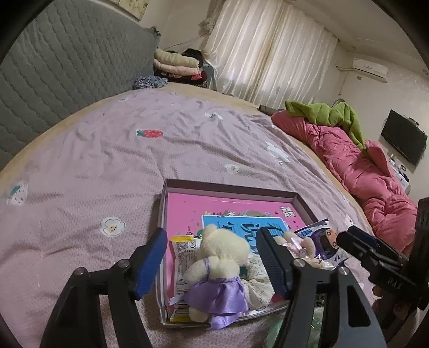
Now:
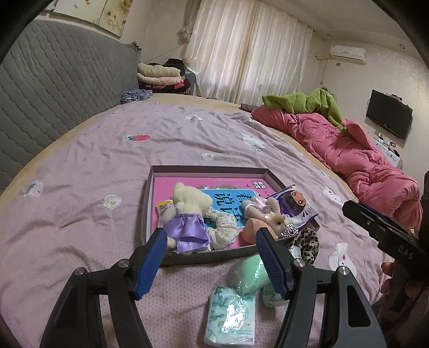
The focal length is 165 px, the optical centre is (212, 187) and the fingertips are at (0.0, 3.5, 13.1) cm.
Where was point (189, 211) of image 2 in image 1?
[227, 272]
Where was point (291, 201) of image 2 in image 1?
[325, 242]
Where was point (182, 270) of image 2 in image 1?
[207, 333]
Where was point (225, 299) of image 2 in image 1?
out of view
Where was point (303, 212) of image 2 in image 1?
[335, 256]
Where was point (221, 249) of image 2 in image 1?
[255, 310]
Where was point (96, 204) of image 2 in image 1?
[91, 229]
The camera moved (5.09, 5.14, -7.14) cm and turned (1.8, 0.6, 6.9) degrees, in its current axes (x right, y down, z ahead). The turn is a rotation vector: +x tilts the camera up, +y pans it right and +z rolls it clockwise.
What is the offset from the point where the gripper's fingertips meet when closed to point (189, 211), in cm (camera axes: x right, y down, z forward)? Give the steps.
Same point in image 1: (227, 272)
Lens distortion: too large to triangulate
Depth ≈ 20.7 cm
Right of the camera = (x − centre x) × depth / focal length = (189 − 212) × 20.7 / 165 = -2.9 cm
Down from the camera = (y − centre y) × depth / focal length = (211 − 187) × 20.7 / 165 = 3.0 cm
Offset = (right, down, depth) − fingertips = (-2.9, 3.0, 20.7) − (0.0, 3.5, 13.1) = (-2.9, -0.5, 7.6) cm
Between the fingers? no
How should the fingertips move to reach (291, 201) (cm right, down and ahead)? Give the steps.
Same point in image 1: (325, 242)
Lens distortion: too large to triangulate
Depth ≈ 30.1 cm
Right of the camera ≈ 15.7 cm
Down from the camera ≈ 2.9 cm
Offset = (right, down, depth) − fingertips = (15.7, 2.9, 30.1) − (0.0, 3.5, 13.1) = (15.7, -0.6, 17.0) cm
Between the fingers? no
